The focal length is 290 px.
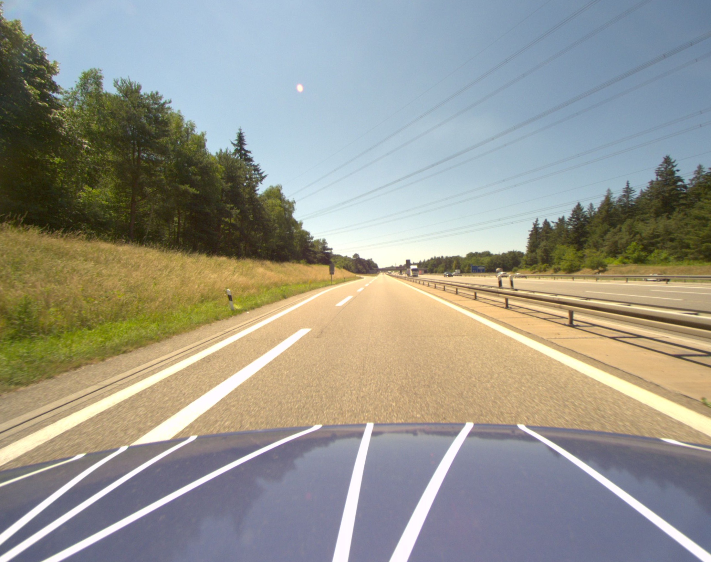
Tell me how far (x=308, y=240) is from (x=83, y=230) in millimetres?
55093

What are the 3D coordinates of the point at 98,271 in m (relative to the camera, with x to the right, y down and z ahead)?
(-8.93, -0.35, 10.74)

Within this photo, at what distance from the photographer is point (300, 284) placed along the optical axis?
3238 cm

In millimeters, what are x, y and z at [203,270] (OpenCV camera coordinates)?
(-9063, -671, 18221)

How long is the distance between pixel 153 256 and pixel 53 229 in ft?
25.9

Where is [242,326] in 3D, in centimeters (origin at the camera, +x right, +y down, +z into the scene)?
(-371, 151, 1001)

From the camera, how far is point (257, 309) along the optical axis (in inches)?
551

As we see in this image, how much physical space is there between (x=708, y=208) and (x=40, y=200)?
106518 mm

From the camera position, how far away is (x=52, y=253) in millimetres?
10872

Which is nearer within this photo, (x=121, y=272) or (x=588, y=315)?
(x=588, y=315)

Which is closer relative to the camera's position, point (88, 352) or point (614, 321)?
point (614, 321)

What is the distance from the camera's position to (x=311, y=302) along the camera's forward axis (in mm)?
17694

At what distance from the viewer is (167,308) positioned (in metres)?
10.6

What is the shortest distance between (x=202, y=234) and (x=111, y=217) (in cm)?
652

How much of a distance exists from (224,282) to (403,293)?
12410 millimetres

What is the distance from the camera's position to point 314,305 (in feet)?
52.7

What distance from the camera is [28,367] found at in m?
5.20

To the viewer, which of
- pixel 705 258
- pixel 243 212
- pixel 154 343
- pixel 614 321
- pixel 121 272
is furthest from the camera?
pixel 705 258

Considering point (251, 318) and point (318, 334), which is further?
point (251, 318)

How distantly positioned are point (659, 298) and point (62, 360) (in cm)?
2142

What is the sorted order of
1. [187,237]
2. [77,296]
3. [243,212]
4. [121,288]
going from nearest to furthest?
1. [77,296]
2. [121,288]
3. [187,237]
4. [243,212]

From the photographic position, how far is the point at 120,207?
25438 millimetres

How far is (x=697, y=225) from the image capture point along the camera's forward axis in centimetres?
6349
